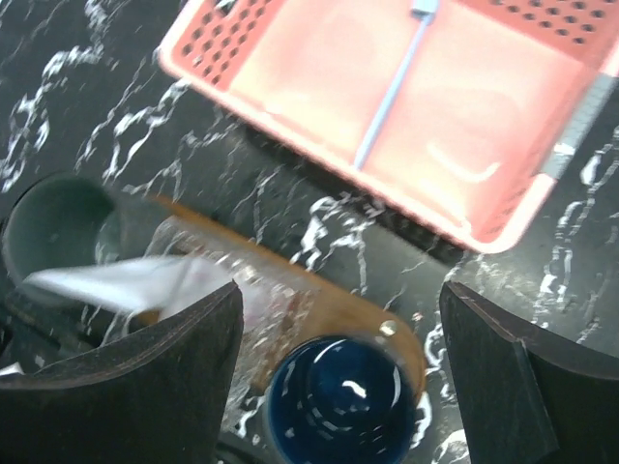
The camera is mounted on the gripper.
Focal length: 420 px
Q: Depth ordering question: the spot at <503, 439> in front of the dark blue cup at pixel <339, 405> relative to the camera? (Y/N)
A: Y
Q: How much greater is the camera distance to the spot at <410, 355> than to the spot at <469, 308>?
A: 20.2 cm
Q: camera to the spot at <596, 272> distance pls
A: 31.6 cm
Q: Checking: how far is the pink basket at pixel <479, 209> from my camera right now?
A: 34.0 cm
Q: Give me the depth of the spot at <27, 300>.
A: 42.7 cm
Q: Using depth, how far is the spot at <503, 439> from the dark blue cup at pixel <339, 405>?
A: 23.2 cm
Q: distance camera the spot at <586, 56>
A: 32.4 cm
